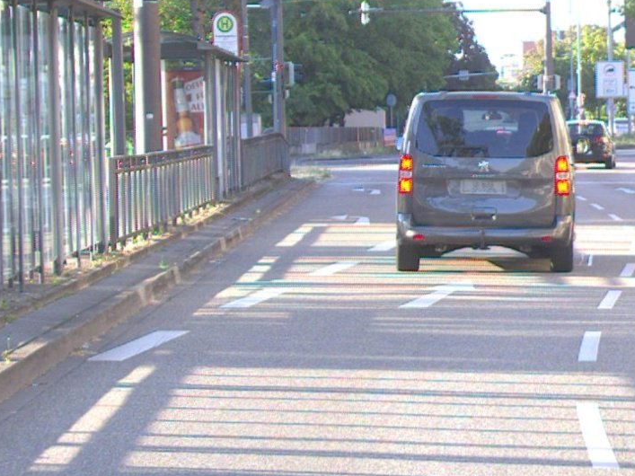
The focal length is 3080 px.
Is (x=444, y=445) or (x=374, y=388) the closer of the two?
(x=444, y=445)

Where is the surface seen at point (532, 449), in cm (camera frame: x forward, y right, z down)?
(1429, 100, 98)

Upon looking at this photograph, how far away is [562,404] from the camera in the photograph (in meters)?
16.6

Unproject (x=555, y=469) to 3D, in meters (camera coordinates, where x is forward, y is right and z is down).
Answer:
(13.52, 1.05, 1.01)

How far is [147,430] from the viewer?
1505 centimetres

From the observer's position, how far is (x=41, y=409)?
1605 centimetres

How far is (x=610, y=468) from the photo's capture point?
13.6 meters

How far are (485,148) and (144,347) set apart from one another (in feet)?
36.7

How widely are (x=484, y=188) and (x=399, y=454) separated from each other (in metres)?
16.9

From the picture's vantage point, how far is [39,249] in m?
23.7

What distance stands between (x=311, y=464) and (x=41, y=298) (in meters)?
8.52

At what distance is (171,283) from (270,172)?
29267 millimetres

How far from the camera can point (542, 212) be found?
30.8 m

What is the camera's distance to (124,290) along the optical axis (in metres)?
24.5

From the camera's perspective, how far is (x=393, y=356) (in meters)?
19.4

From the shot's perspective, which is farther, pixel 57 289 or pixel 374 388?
pixel 57 289

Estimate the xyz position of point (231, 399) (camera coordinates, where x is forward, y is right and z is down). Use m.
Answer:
(16.76, -0.47, 0.87)

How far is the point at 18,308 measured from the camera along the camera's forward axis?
68.5 ft

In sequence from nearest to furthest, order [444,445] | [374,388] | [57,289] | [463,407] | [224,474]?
[224,474] < [444,445] < [463,407] < [374,388] < [57,289]

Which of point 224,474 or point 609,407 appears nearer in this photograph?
point 224,474

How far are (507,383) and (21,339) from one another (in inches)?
126

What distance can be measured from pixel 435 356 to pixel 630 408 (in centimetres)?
337

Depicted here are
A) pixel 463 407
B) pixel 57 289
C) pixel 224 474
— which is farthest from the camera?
pixel 57 289
